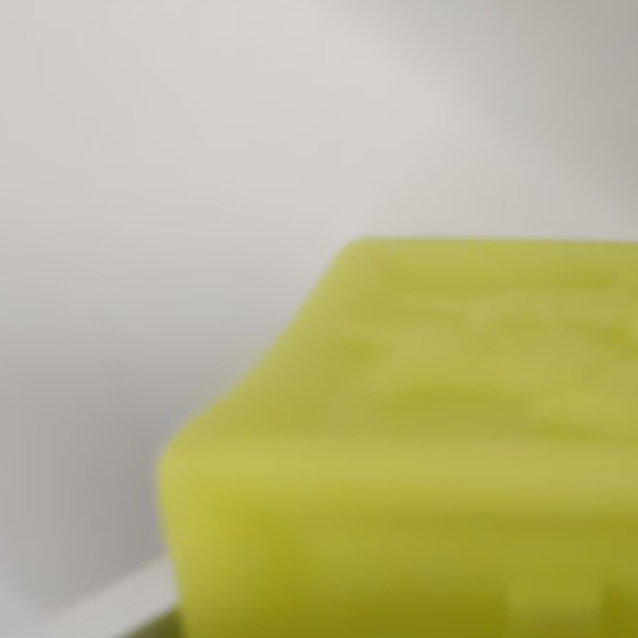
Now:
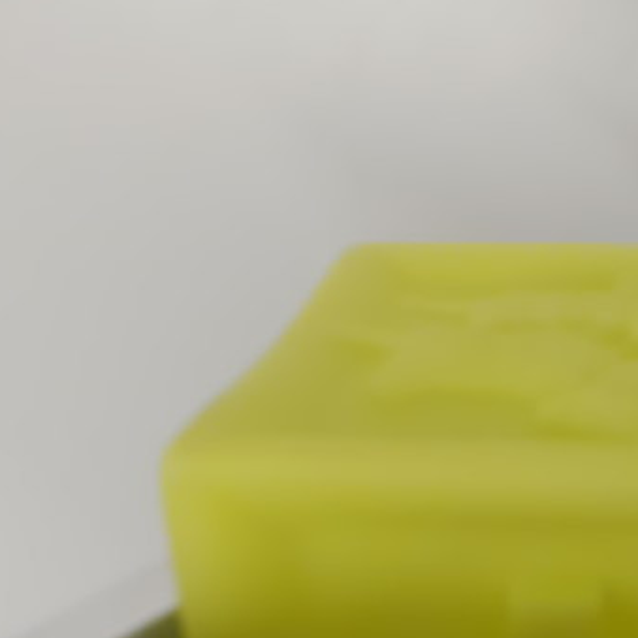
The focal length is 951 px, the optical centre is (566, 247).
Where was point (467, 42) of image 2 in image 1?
[351, 119]
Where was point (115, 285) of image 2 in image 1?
out of view
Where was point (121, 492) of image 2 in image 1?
out of view
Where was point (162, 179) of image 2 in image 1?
out of view
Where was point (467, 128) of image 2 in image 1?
hidden
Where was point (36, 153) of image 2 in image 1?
out of view
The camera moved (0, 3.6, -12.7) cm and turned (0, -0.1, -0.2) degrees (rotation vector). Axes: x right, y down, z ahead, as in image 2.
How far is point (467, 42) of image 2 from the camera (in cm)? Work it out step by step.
Match in image 1: (351, 119)
Lens distortion: small
With the camera's turn undone = (351, 119) rotated by (0, 0.1, 0.2) degrees = (353, 118)
Parallax in x = 353 − 467 = -114 px
Pixels from centre = 353 − 566 = -213 px
Depth = (focal length × move right − pixels from centre × move ahead) ÷ parallax = (951 × 0 − (-213) × (-12.7)) ÷ (-114) = (0 − 2705.1) ÷ (-114) = -2705.1 ÷ (-114) = 23.7 cm
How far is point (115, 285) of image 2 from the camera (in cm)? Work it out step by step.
Match in image 1: out of view, so can't triangulate
Depth by eye ≈ 25.6 cm
